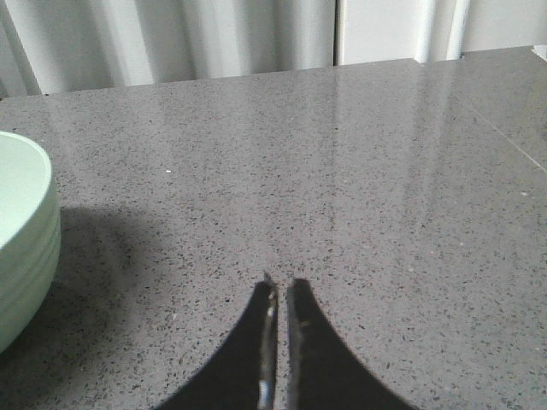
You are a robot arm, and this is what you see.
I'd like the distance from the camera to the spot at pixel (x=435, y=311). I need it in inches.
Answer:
10.5 inches
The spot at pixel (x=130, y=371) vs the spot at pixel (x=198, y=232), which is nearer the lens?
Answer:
The spot at pixel (x=130, y=371)
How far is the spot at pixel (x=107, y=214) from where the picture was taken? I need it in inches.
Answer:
14.5 inches
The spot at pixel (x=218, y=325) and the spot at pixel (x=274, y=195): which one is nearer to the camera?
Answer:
The spot at pixel (x=218, y=325)
